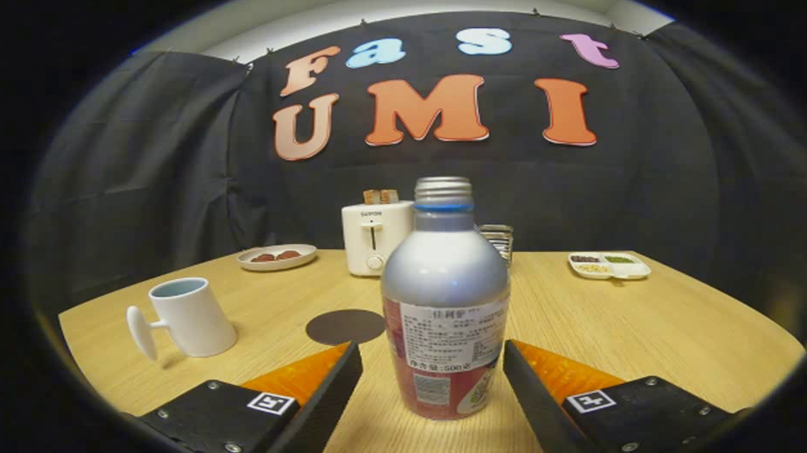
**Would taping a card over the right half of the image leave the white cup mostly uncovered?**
Yes

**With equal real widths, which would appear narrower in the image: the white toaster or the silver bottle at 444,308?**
The white toaster

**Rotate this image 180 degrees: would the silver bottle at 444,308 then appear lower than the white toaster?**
No

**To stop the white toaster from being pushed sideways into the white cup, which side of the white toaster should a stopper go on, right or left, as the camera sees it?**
Left

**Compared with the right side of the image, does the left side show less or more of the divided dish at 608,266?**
Less

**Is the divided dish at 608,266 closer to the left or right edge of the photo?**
Right

